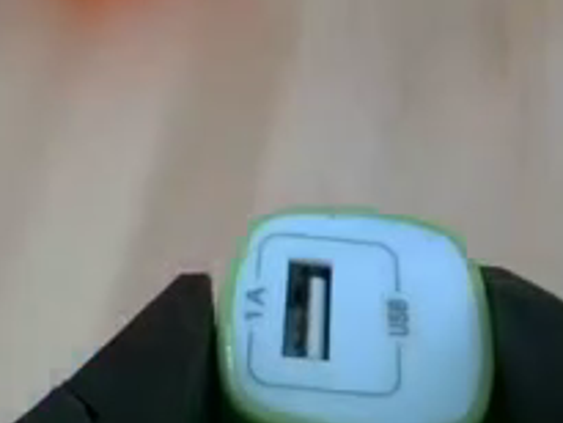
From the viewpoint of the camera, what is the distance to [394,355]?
0.294ft

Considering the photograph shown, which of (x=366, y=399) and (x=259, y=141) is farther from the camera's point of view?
(x=259, y=141)

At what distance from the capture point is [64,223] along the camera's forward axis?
14.21 inches

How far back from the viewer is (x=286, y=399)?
0.283 ft

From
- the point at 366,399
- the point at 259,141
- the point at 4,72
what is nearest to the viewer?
the point at 366,399

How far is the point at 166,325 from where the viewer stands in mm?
90

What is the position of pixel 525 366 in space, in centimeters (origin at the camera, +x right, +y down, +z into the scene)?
(2.3, 1.4, 8.5)

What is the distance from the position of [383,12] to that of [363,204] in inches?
3.78

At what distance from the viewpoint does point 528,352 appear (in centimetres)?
8.5

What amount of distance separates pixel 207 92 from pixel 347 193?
79mm

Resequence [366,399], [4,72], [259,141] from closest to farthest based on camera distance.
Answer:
[366,399] → [259,141] → [4,72]

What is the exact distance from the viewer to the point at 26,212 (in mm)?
366

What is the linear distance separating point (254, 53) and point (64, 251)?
0.391 ft

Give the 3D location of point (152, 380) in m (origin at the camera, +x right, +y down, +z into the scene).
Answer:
(-0.011, 0.014, 0.077)

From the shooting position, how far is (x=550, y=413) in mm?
80

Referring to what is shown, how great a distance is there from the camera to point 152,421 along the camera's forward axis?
2.76 inches

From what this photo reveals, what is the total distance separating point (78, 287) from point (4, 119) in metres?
0.091

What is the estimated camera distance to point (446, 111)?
368mm

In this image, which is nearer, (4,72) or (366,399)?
(366,399)

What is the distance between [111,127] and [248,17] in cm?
8.1

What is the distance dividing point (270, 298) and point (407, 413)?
0.018 metres

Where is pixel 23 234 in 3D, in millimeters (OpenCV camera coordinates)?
(-105, 9, 361)

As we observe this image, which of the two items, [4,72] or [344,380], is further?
[4,72]
